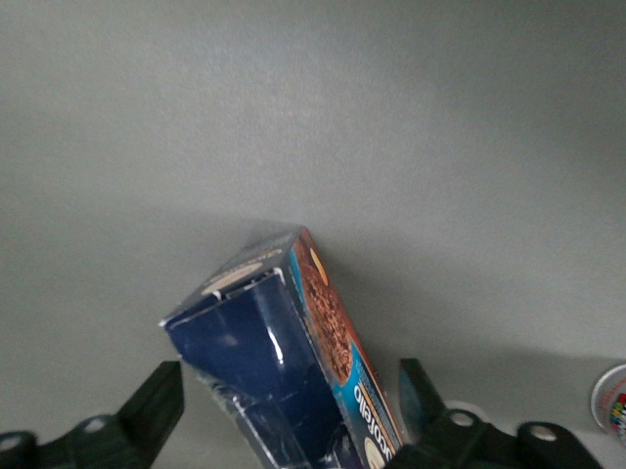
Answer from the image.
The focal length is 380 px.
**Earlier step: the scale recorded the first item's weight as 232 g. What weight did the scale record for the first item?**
The scale recorded 232 g.

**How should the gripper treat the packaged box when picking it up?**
It should grip the box gently by its sides so the packaging isn't crushed.

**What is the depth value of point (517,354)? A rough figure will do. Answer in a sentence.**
The depth of point (517,354) is 252mm.

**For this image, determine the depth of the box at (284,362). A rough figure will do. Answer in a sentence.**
Seen from the camera, the box at (284,362) lies at a depth of 118mm.

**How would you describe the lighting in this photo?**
The lighting is fairly dim and soft, with faint shadows on the grey surface.

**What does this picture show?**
A dark blue and brown packaged box sits between two black gripper fingers on a plain grey surface, with part of a round object at the right edge.

